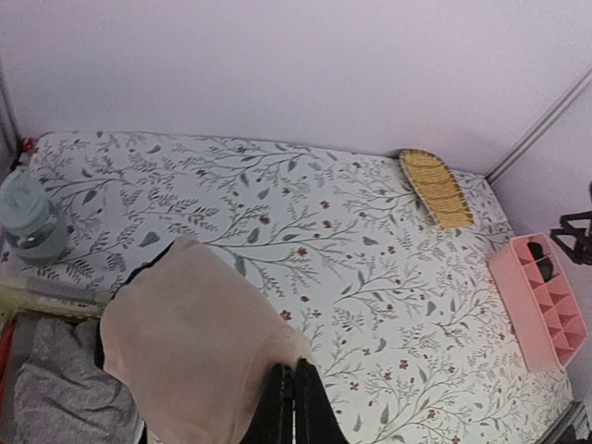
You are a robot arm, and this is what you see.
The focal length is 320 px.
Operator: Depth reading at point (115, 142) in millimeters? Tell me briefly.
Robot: Approximately 459 millimeters.
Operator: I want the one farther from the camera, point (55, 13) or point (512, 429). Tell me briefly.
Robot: Farther: point (512, 429)
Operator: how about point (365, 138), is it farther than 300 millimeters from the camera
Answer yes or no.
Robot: Yes
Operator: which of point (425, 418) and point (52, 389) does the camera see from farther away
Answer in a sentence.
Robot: Point (425, 418), it's more distant.
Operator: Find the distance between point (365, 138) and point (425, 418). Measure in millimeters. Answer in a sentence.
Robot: That's roughly 532 millimeters.
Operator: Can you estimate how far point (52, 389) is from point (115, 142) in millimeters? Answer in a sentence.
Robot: I'd say 388 millimeters.
